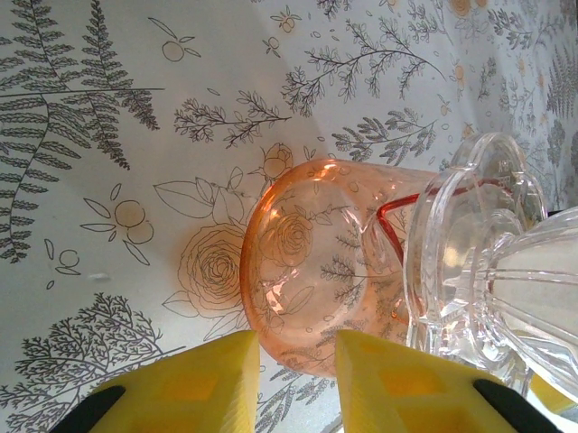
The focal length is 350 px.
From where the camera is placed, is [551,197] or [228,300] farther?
[551,197]

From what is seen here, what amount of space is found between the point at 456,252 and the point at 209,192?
3.91 inches

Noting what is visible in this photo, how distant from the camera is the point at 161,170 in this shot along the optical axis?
0.137 metres

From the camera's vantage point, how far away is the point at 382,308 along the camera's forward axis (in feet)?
0.728

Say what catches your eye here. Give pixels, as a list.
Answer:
- clear dripper (492,262)
- pink glass server (307,271)

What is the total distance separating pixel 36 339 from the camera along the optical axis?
0.369 feet

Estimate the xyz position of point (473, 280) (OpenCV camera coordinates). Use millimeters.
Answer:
(49, 17, 95)

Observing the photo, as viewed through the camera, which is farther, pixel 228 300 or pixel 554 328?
pixel 228 300

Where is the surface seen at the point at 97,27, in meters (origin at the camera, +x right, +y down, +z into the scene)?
(-0.068, -0.067, 0.123)

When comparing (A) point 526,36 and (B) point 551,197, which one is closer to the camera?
(A) point 526,36

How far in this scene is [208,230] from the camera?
0.149m

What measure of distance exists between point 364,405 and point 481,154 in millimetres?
75

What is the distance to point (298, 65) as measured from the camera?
0.179 meters

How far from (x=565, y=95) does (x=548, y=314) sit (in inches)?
20.14

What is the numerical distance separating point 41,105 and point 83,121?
0.040 ft

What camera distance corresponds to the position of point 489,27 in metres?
0.316

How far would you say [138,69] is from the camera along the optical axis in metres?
0.131

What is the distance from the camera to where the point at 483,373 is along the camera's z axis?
0.066 metres
